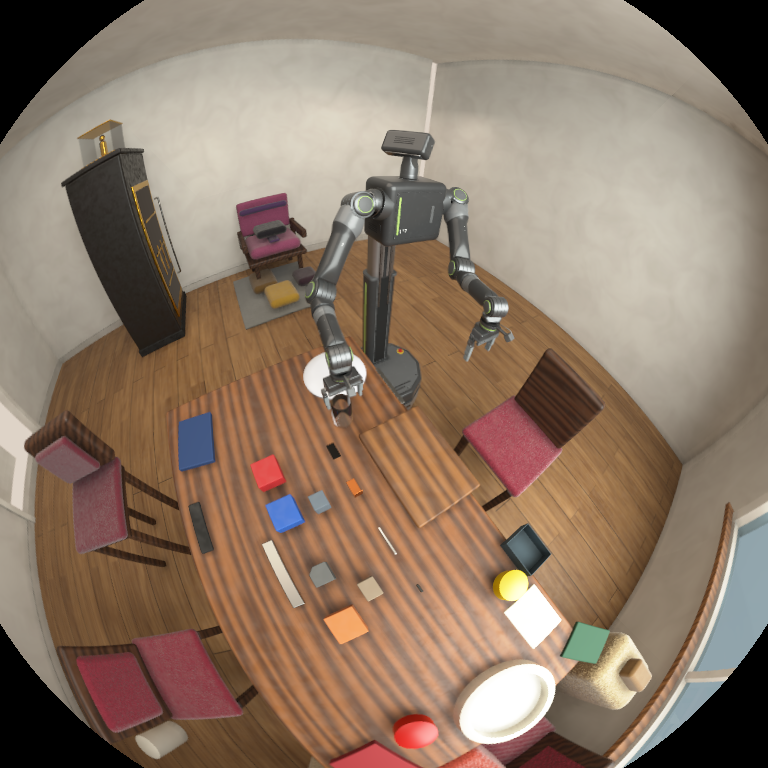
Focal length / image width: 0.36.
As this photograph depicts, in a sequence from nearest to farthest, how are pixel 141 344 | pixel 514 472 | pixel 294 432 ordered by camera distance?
1. pixel 294 432
2. pixel 514 472
3. pixel 141 344

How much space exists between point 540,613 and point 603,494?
154.8 cm

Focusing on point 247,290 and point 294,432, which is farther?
point 247,290

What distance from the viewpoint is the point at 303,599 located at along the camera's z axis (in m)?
0.585

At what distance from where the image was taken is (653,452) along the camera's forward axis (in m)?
1.725

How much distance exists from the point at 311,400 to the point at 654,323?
10.026ft

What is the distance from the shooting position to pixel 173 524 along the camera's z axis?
123.0 cm

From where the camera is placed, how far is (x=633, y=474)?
1598 millimetres

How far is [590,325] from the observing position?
2.387 m

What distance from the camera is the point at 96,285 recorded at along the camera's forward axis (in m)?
1.846

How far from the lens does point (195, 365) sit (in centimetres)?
205.6

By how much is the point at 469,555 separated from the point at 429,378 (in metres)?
1.533

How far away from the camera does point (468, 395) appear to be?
203.8 cm

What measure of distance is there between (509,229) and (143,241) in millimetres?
3904

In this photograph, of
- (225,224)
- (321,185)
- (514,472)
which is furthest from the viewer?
(321,185)

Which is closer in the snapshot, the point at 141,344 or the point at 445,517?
the point at 445,517

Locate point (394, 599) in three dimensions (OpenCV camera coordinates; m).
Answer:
(0.030, 0.618, 0.612)

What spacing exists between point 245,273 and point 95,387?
237.6 centimetres

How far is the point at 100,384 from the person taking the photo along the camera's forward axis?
181.1cm

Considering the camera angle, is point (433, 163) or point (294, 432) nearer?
point (294, 432)

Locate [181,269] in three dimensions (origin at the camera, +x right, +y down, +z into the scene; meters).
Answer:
(-2.553, -1.444, 2.565)

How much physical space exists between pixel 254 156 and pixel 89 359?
323.8 centimetres

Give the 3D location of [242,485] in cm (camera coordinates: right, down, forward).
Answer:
(-47.7, 34.2, 79.1)
